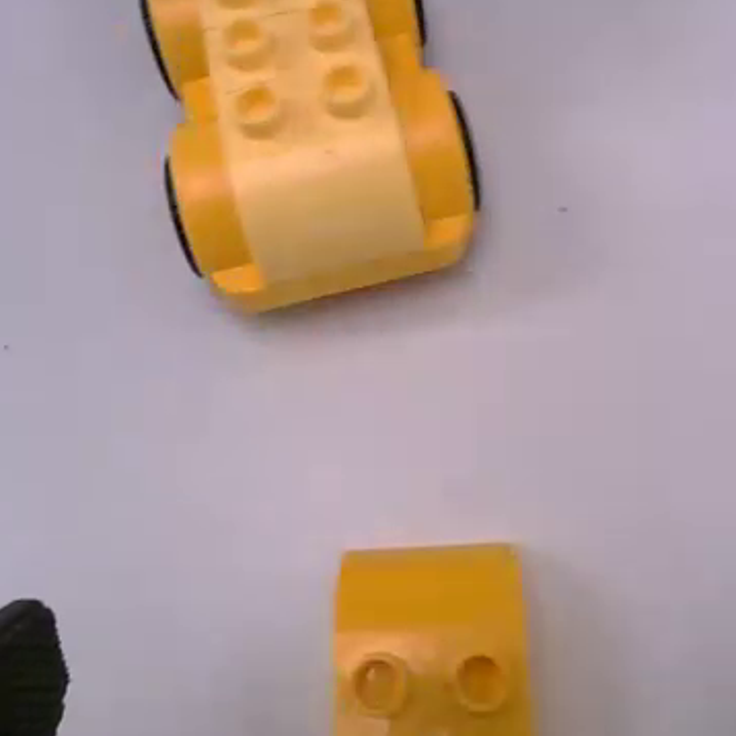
[INFO] end-effector offset to the brick @ (434, 695): 0.002 metres left, 0.027 metres down, 0.016 metres forward.
